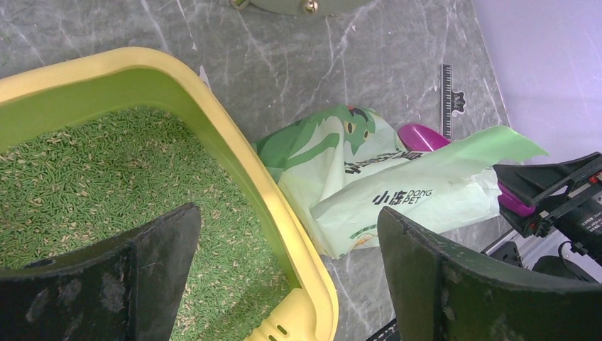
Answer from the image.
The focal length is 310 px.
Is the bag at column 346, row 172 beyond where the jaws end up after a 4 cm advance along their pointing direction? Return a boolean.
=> true
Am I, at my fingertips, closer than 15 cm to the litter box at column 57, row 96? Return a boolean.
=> false
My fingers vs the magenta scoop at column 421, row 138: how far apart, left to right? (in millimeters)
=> I'd say 198 mm right.
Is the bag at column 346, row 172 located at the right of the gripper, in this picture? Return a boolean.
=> true
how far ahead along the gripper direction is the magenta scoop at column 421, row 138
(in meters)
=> Looks like 0.273 m.
